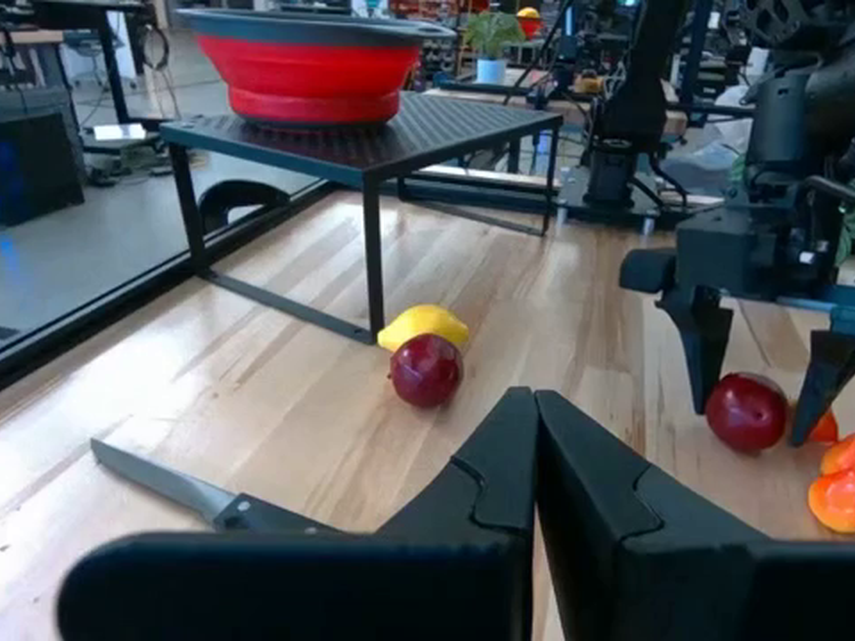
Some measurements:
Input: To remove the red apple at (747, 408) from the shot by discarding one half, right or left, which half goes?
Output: right
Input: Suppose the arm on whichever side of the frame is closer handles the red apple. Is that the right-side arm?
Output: yes
